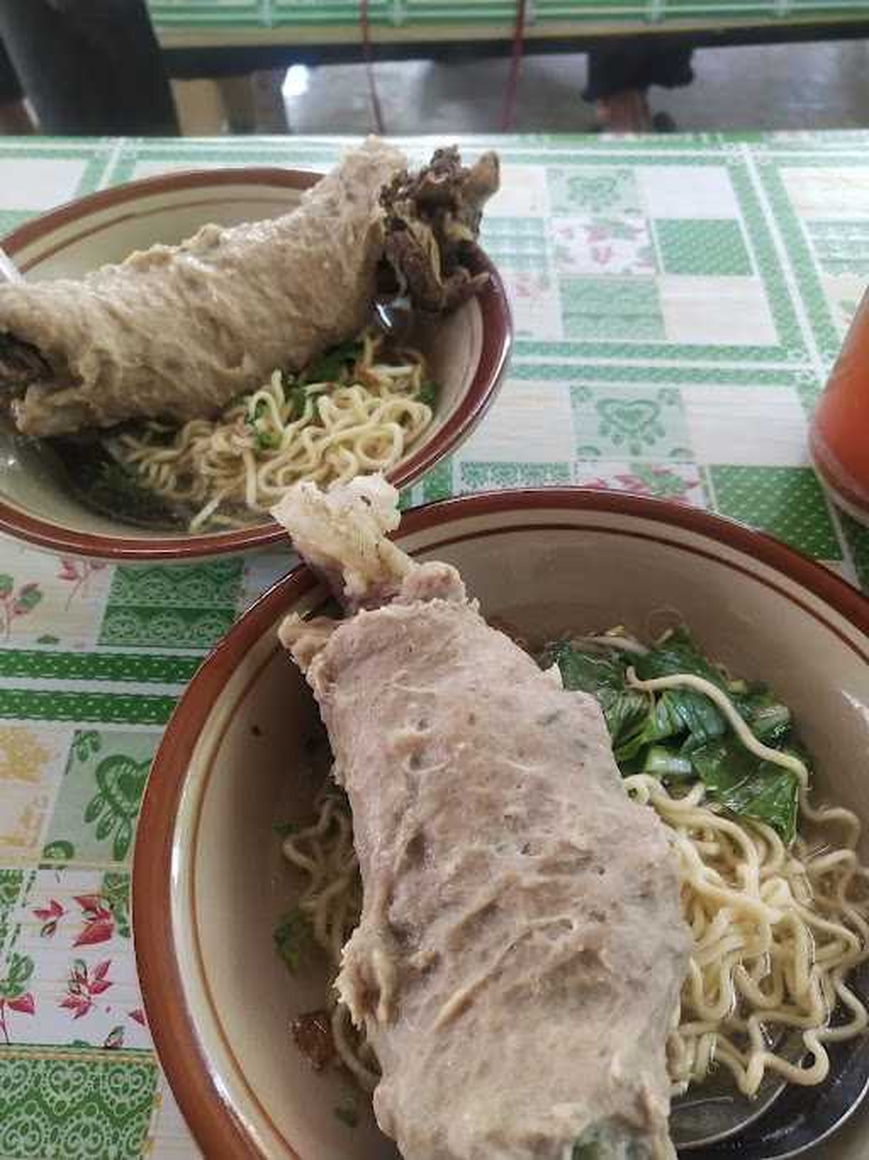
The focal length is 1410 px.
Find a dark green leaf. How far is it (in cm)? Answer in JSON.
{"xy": [749, 785], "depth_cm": 36.0}
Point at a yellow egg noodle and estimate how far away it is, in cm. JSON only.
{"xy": [285, 439], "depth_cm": 44.5}
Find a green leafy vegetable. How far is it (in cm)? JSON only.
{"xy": [688, 727], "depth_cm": 36.3}
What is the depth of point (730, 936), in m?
0.337
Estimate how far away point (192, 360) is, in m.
0.442
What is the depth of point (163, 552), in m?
0.367
